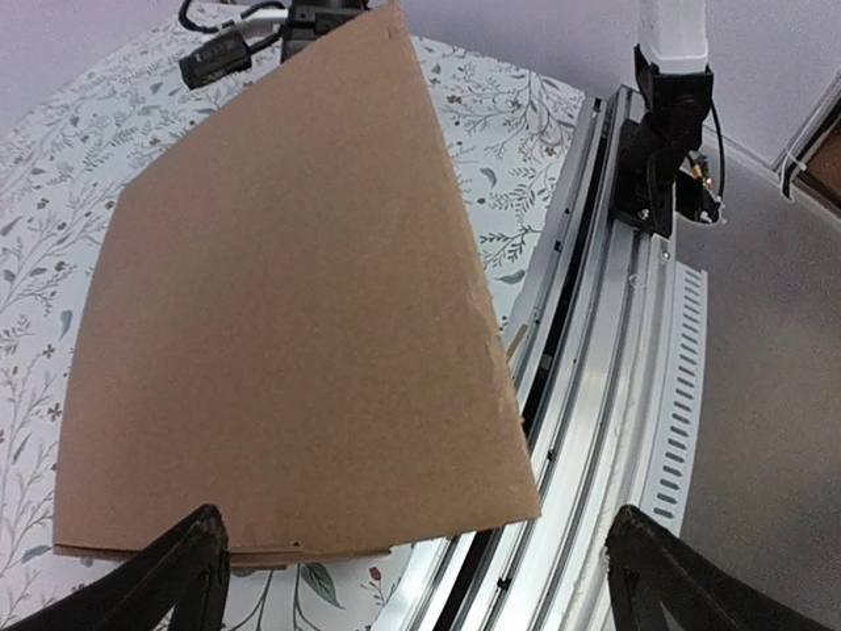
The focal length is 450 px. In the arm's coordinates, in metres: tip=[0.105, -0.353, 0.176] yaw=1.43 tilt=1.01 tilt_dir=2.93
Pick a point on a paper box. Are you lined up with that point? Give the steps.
Paper box: at (291, 364)
Where the gripper would land if lowered vertically: (418, 540)
Gap right in the image ≈ -0.036 m
Gap up in the image ≈ 0.047 m
Image right, in the arm's axes = (cos(yaw), sin(yaw)) = (cos(1.43), sin(1.43)) = (0.140, 0.990)
Image up, in the arm's axes = (-sin(yaw), cos(yaw)) = (-0.990, 0.140)
Move = gap right * image right + gap up * image up = -0.036 * (0.140, 0.990) + 0.047 * (-0.990, 0.140) = (-0.052, -0.029) m
New position = tip + move = (0.105, -0.353) + (-0.052, -0.029) = (0.053, -0.382) m
Distance to move = sqrt((-0.052)^2 + (-0.029)^2) = 0.060 m
Lined up (within 0.02 m)? 0.060 >= 0.02, so no
